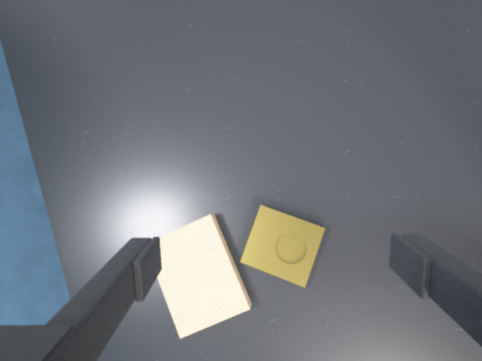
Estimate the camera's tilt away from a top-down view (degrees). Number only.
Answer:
10
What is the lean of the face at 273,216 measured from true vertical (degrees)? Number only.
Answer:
90
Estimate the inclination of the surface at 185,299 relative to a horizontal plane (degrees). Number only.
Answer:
0
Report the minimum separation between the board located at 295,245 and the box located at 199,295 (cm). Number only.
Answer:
1.0
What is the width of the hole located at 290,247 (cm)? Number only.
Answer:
4.2
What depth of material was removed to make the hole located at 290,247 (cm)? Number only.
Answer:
0.3
